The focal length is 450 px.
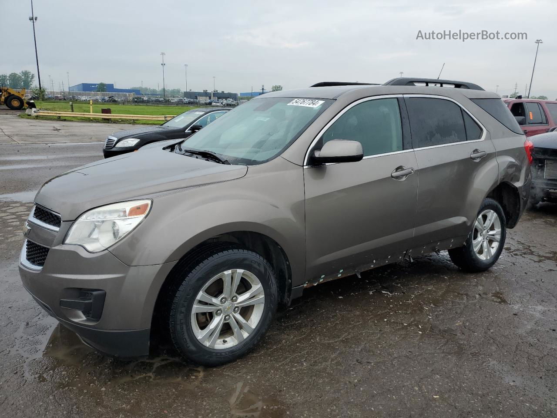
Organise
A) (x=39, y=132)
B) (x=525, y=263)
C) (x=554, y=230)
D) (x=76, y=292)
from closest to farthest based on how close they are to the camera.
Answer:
(x=76, y=292) < (x=525, y=263) < (x=554, y=230) < (x=39, y=132)

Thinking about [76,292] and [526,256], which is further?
[526,256]

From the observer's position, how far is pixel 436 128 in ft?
13.1

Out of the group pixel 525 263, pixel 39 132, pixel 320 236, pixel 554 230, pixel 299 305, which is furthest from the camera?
pixel 39 132

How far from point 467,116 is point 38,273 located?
380cm

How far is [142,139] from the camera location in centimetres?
995

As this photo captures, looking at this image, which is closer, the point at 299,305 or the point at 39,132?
the point at 299,305

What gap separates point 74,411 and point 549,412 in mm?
2649

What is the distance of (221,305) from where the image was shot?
2.84m

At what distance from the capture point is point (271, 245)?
3.11m

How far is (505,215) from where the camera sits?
4.91 meters

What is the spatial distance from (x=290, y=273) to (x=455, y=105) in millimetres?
2364

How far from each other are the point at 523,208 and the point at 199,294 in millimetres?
3764

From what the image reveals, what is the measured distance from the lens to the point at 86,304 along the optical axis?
2.52 m

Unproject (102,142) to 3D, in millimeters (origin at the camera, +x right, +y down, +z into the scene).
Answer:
(-6724, -2529, 17250)

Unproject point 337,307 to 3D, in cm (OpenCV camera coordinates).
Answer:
(50, 83, 381)

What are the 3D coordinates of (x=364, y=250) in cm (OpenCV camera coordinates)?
(68, 33, 354)

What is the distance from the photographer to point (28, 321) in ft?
11.4

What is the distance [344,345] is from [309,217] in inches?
37.3

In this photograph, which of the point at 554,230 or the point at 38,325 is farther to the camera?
the point at 554,230

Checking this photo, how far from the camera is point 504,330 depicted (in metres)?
3.49

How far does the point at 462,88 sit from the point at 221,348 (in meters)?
3.44

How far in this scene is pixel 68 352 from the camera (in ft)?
10.1
